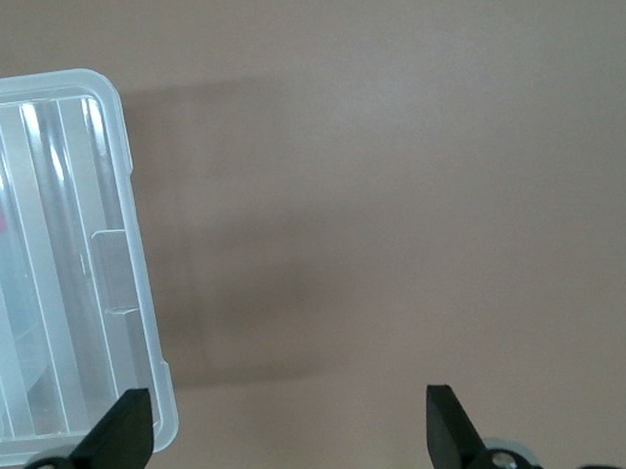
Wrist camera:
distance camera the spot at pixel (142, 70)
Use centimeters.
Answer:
Roughly 59.8 cm.
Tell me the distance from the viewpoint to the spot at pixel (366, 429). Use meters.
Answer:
Roughly 0.685 m.
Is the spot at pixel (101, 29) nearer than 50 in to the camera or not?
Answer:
Yes.
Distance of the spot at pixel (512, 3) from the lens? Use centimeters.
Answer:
Roughly 56.5 cm.
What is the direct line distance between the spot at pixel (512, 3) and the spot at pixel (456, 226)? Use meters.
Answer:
Roughly 0.289 m.
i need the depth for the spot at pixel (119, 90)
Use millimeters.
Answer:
Roughly 604 mm.
